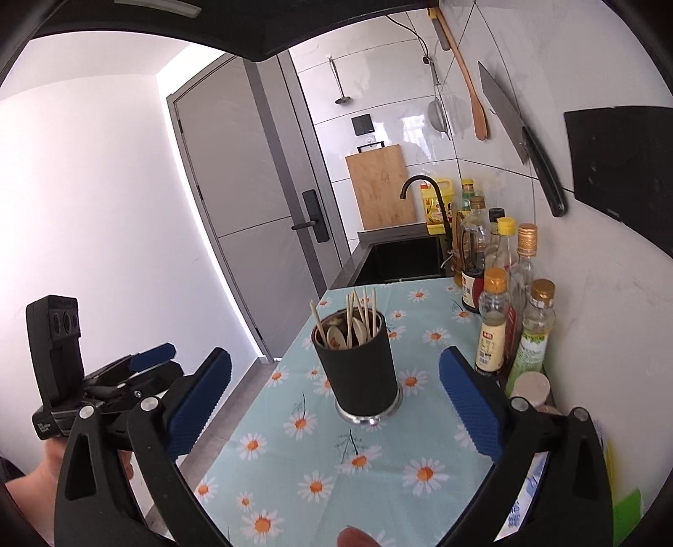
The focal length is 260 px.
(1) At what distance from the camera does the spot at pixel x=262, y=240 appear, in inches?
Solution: 58.1
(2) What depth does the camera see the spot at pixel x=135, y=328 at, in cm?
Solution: 108.7
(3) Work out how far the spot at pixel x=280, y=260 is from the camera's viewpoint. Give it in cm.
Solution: 150.3
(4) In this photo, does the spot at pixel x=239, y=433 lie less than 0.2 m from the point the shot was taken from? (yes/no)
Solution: no
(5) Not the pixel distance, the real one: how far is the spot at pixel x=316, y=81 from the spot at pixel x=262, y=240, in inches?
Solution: 36.8
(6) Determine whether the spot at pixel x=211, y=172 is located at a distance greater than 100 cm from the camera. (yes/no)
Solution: yes
